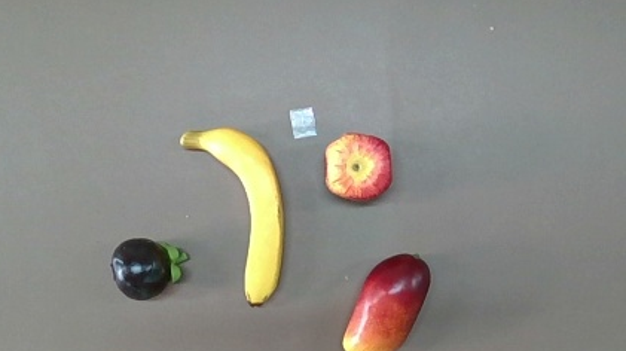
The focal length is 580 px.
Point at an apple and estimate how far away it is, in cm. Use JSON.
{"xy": [359, 164], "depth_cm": 54.8}
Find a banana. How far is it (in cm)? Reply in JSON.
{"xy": [232, 147], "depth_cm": 57.3}
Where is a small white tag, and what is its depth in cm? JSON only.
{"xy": [302, 118], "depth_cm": 59.7}
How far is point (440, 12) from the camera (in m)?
0.585
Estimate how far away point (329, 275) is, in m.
0.618
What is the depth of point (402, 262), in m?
0.577
